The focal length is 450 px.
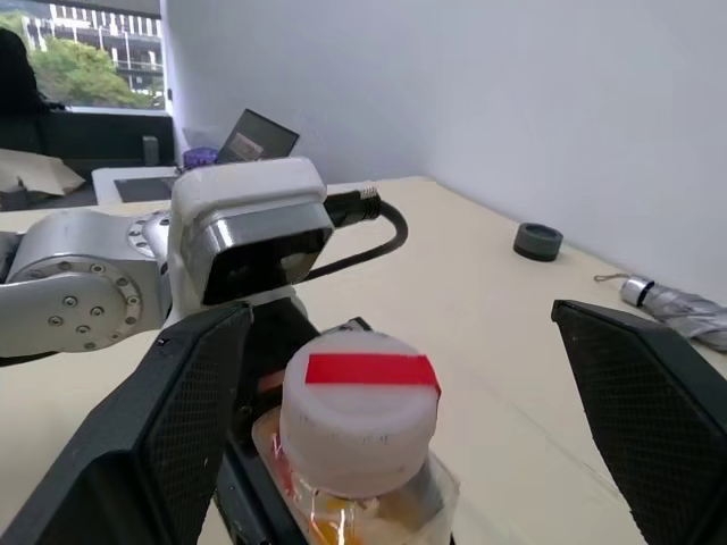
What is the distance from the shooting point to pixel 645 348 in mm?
73

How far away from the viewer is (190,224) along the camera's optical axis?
0.448 ft

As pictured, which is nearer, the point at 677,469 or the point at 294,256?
the point at 677,469

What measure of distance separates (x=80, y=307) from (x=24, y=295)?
21 mm

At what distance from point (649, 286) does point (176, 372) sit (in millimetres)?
608

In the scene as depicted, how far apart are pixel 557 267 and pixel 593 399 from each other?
593 millimetres

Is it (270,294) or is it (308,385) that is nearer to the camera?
(308,385)

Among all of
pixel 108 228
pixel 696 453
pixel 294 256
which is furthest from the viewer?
pixel 108 228

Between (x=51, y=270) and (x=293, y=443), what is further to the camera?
(x=51, y=270)

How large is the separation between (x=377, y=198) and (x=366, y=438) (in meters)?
0.11

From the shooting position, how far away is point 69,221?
0.685 feet

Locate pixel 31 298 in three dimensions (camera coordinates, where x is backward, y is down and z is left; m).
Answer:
(-0.185, 0.011, 0.136)

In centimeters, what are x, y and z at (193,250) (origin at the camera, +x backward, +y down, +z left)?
(-14.1, -0.7, 5.2)

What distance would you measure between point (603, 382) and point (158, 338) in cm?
8.1

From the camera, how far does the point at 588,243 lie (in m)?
0.69

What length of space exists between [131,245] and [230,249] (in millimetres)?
106

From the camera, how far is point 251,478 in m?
0.12

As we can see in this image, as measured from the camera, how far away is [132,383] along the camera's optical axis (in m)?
0.07

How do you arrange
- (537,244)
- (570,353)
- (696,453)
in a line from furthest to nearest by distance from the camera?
(537,244) → (570,353) → (696,453)

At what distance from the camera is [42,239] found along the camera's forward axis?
0.20 metres

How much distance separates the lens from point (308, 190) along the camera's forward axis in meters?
0.15

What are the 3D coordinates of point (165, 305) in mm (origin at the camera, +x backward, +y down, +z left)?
(-214, 17, 92)

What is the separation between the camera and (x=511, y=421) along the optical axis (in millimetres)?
355
